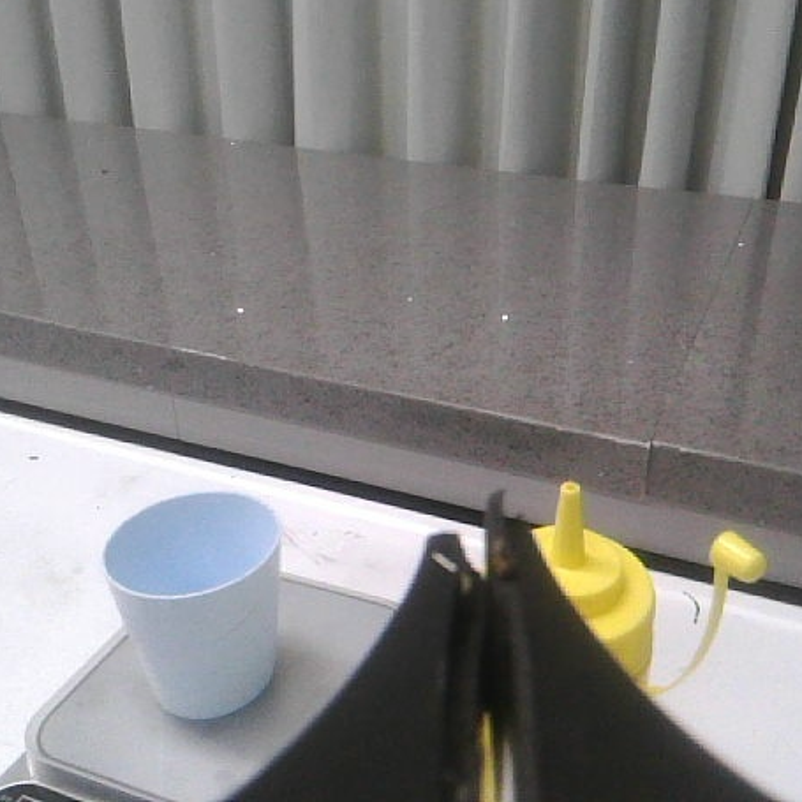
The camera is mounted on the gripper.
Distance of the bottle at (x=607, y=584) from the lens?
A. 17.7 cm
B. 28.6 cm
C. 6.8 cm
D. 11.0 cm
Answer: B.
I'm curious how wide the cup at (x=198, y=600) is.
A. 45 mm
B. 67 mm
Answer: B.
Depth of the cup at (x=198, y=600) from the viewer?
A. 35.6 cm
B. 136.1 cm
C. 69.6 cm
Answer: A.
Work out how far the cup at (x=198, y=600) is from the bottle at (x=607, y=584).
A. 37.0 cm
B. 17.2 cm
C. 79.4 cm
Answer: B.
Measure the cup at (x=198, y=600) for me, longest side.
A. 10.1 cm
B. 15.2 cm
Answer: A.
